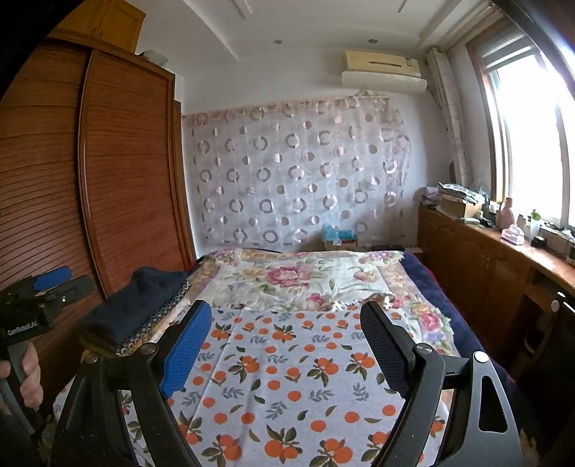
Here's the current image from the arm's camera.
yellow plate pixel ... Not in the image.
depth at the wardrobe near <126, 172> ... 3 feet.
